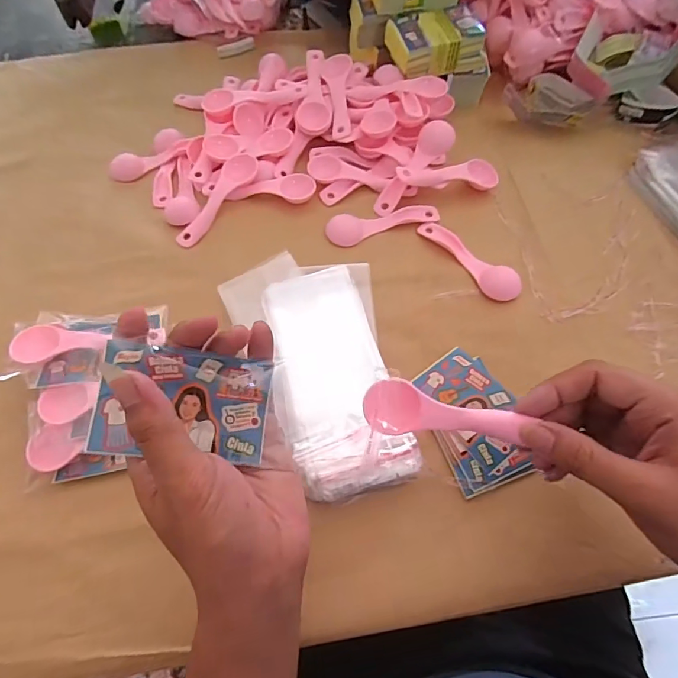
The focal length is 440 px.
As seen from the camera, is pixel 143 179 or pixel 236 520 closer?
pixel 236 520

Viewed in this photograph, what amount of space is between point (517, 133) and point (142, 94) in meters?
0.454

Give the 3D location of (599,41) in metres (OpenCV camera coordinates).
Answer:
(0.316, -0.360, 0.539)

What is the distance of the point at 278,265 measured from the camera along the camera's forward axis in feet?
1.277

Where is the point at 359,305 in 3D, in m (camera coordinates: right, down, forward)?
(0.017, -0.028, 0.377)

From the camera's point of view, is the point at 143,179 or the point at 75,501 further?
the point at 143,179

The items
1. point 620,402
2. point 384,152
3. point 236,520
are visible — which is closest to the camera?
point 236,520

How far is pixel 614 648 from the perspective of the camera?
46.9cm

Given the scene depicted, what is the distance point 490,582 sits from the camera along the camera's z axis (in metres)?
0.296

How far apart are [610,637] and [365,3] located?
74.9cm

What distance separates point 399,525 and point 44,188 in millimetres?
485

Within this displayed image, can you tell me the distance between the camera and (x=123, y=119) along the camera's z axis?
1.740 ft

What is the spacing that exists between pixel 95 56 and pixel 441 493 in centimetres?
67.9

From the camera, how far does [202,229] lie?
43.5cm

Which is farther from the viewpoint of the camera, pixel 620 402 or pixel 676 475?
pixel 620 402

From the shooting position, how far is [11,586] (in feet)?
0.998

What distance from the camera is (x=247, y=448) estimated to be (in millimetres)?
253

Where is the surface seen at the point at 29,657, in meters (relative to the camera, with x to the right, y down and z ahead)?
(-0.198, 0.203, 0.283)

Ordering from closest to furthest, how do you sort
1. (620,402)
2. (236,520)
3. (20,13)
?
1. (236,520)
2. (620,402)
3. (20,13)

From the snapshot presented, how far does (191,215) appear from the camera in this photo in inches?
17.60

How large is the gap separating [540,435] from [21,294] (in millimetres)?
437

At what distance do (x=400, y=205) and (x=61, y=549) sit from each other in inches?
16.02

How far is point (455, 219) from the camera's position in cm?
44.5
